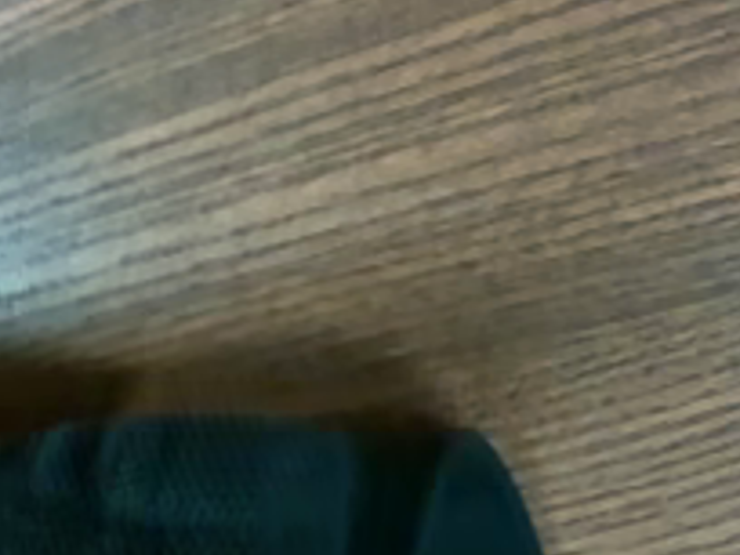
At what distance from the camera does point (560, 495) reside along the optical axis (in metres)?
0.150

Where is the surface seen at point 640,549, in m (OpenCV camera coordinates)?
(0.033, 0.034, 0.150)

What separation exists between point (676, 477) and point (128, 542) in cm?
7.0

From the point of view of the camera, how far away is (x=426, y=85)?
148mm

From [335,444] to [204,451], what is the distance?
0.017 metres

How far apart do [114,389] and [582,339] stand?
6.2cm

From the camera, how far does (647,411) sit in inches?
5.82

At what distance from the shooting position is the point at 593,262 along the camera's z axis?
5.80 inches

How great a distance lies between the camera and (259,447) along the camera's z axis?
152 mm

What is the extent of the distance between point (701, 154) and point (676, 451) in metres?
0.036

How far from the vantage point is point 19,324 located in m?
0.159

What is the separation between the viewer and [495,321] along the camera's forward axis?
15.0 cm

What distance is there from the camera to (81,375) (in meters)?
0.159

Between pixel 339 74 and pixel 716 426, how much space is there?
0.063 m

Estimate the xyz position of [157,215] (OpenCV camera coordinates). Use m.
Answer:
(-0.028, -0.008, 0.155)

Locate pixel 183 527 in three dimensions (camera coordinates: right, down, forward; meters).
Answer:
(-0.024, 0.032, 0.149)

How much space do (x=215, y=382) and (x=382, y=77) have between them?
4.5 centimetres

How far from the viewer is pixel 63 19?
15.4cm
